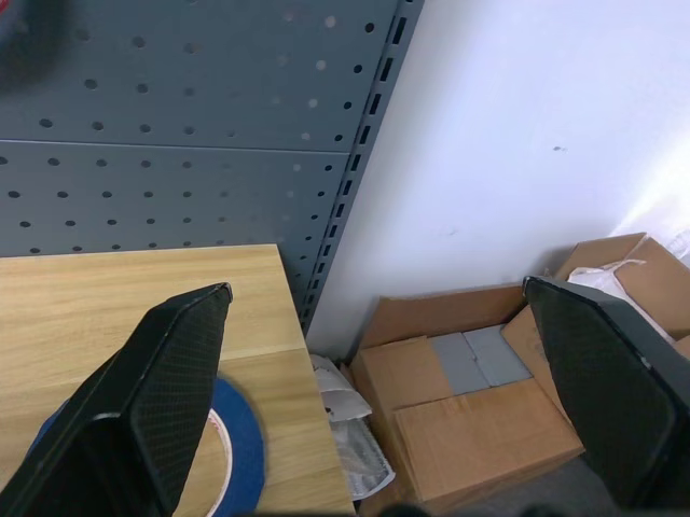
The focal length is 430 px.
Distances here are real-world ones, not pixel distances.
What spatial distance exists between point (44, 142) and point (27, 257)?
105mm

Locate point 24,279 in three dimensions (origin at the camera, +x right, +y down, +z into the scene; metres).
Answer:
(-0.222, 0.015, 0.295)

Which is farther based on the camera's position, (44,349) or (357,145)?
(357,145)

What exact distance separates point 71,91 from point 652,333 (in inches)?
10.96

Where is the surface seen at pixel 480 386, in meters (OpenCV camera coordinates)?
(0.268, 0.244, 0.807)

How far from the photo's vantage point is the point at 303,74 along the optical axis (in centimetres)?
26.8

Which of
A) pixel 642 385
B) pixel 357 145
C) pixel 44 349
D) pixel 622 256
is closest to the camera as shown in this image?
pixel 642 385

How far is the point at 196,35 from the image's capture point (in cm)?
22.9

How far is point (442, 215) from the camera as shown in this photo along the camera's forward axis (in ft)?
1.91

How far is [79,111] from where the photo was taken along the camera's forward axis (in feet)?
0.80

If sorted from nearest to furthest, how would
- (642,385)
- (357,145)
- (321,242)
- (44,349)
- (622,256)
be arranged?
(642,385) < (44,349) < (357,145) < (321,242) < (622,256)

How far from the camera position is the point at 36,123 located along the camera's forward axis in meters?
0.24

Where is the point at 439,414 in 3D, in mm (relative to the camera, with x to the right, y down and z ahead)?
(175, 274, 745)

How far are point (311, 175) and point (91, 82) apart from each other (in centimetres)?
16.1

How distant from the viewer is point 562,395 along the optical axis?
0.291 ft

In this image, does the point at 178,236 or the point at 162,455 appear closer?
the point at 162,455

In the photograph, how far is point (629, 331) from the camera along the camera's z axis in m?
0.07

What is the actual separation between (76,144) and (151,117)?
0.05 meters

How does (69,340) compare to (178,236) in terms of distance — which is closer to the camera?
(69,340)

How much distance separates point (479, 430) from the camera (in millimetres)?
745

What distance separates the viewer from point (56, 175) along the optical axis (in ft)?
0.89

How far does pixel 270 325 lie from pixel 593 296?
0.26m

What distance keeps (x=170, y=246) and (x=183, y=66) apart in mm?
157
